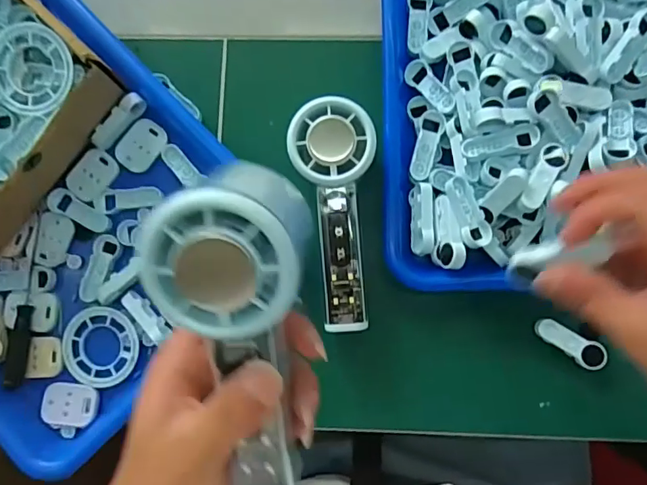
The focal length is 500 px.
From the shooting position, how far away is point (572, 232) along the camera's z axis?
0.229m

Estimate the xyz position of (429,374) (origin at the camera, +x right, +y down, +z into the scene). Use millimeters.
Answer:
(85, 105, 395)

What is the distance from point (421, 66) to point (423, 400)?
10.11 inches

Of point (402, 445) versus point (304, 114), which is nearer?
point (304, 114)

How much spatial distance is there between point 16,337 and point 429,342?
31.3 cm

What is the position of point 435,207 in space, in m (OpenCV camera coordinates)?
(0.080, -0.025, 0.350)

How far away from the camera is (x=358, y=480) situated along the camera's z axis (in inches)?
16.01

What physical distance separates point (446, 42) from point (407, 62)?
0.101 feet

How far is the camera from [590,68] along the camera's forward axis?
323mm

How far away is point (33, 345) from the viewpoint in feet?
1.244

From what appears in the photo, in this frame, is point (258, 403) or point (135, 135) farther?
point (135, 135)

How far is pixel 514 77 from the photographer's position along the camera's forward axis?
33.8cm

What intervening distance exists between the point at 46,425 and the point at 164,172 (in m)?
0.203

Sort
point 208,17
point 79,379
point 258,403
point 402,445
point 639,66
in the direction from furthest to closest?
point 208,17, point 402,445, point 79,379, point 639,66, point 258,403

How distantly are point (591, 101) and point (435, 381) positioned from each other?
9.21 inches

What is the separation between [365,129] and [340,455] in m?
0.301

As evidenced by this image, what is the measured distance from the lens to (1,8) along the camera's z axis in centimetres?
33.4

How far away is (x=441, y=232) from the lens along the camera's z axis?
0.346 meters

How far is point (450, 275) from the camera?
1.107 feet

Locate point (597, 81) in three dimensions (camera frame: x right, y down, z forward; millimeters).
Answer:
(184, -108, 328)

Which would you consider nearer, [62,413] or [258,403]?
[258,403]

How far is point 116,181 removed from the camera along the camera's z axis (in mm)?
387

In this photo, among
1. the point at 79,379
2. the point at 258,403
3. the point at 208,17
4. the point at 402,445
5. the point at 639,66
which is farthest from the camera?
the point at 208,17
